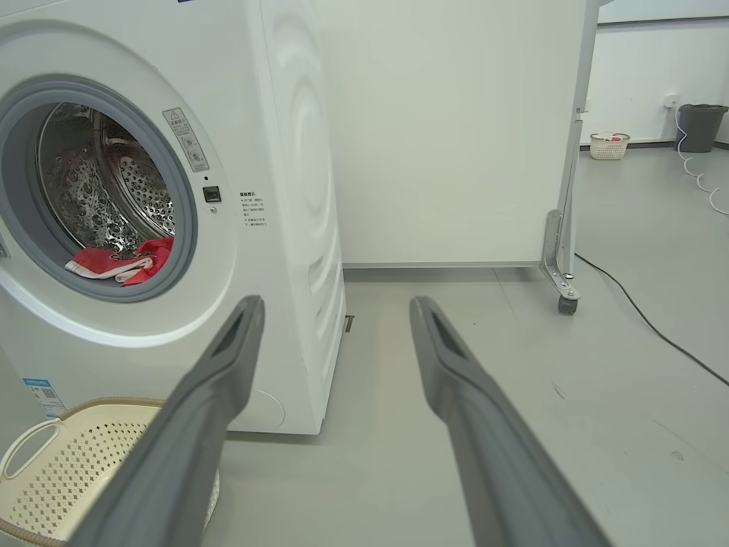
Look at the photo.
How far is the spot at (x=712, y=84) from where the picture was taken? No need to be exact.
approximately 2572 mm
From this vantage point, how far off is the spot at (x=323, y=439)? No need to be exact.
approximately 692 mm
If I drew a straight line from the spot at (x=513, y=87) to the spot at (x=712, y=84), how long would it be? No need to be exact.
approximately 2543 mm
